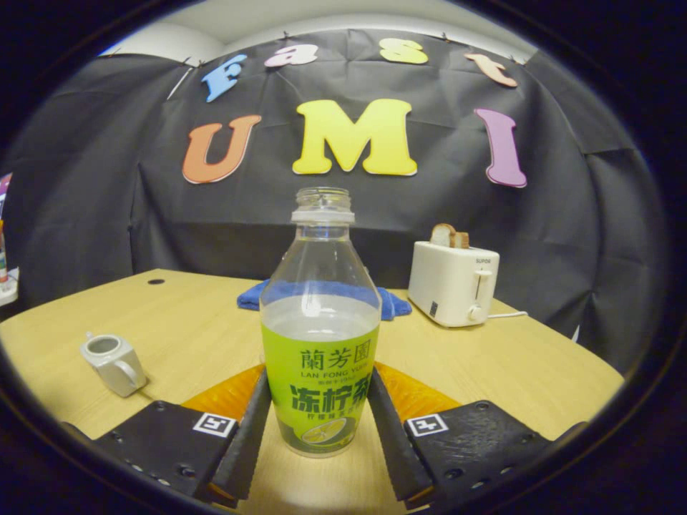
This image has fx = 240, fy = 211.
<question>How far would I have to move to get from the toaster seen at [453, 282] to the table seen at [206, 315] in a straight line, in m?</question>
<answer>0.461 m.</answer>
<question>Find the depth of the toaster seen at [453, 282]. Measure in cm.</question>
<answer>38.5 cm.</answer>
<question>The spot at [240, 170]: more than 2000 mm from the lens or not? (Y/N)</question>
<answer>N.</answer>
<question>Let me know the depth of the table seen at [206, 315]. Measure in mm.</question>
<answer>359 mm.</answer>
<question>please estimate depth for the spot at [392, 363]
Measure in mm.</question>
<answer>277 mm.</answer>
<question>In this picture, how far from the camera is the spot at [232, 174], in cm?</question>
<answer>66.2 cm.</answer>
